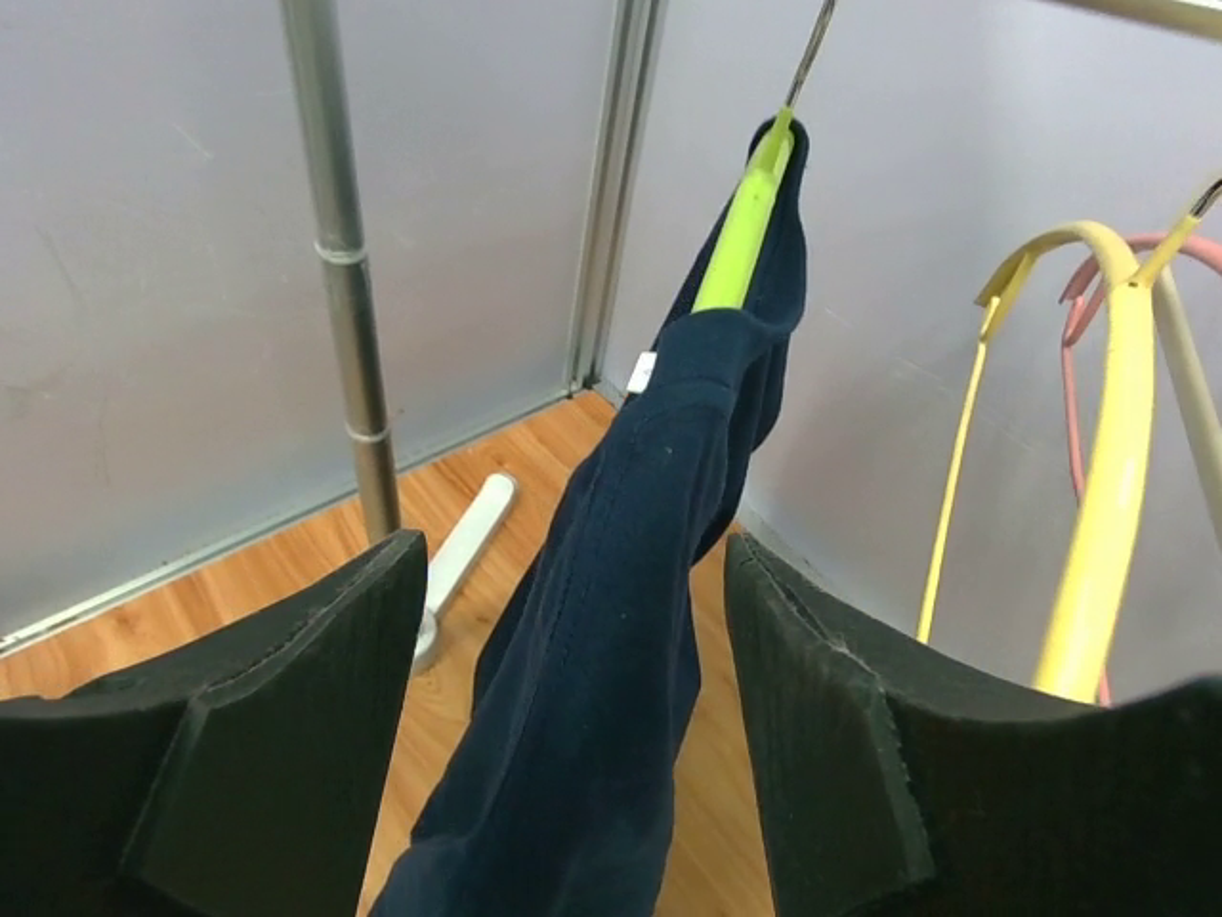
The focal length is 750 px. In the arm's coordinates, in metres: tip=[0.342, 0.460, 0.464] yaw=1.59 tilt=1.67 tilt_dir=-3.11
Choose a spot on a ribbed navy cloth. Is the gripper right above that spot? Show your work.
Ribbed navy cloth: at (548, 812)
Going straight down, the gripper lands at: (565, 599)
Gap right in the image ~ 0.001 m
Gap up in the image ~ -0.034 m
Image right, in the arm's axes = (cos(yaw), sin(yaw)) = (cos(1.59), sin(1.59)) = (-0.019, 1.000)
Image up, in the arm's axes = (-sin(yaw), cos(yaw)) = (-1.000, -0.019)
Move = gap right * image right + gap up * image up = 0.001 * (-0.019, 1.000) + (-0.034) * (-1.000, -0.019) = (0.034, 0.002) m
Target = tip + move = (0.342, 0.460) + (0.034, 0.002) = (0.376, 0.462) m
Distance to move = sqrt(0.034**2 + 0.002**2) = 0.034 m
Lined up (within 0.02 m)? 0.034 >= 0.02, so no
